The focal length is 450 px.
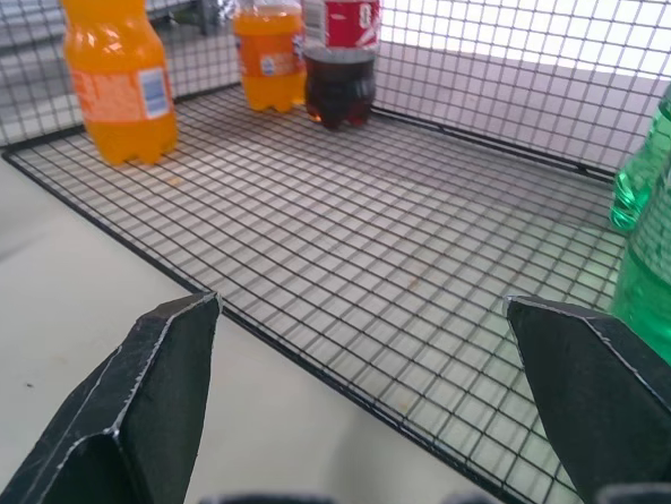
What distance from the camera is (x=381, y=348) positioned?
0.196 m

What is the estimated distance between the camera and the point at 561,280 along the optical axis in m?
0.237

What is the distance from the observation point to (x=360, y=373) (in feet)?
0.602

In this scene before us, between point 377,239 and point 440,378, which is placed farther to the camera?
point 377,239

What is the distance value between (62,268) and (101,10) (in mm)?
159

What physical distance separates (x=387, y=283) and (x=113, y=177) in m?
0.211

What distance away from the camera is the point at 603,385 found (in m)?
0.071

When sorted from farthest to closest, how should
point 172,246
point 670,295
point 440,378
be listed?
1. point 172,246
2. point 440,378
3. point 670,295

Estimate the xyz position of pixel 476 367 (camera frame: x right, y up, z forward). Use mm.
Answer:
(60, -49, 189)

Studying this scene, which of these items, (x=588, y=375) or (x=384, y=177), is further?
(x=384, y=177)

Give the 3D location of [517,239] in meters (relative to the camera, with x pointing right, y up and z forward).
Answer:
(0.107, 0.007, 0.265)

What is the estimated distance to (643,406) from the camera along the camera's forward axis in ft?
0.208

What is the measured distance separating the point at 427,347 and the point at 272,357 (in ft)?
0.221

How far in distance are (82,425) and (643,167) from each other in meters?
0.287

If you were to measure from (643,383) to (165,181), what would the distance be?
0.300m

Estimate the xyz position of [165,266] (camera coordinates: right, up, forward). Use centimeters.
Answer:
(-8.8, -0.8, 23.3)

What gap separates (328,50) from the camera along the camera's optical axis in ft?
1.125

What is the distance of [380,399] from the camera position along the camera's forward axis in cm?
17.3

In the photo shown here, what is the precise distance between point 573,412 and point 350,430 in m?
0.097

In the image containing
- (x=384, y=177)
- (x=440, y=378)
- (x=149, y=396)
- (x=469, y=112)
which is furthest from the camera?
(x=469, y=112)

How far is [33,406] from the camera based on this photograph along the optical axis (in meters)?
0.166

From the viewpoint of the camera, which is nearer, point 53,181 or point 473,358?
point 473,358

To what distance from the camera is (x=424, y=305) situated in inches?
8.64
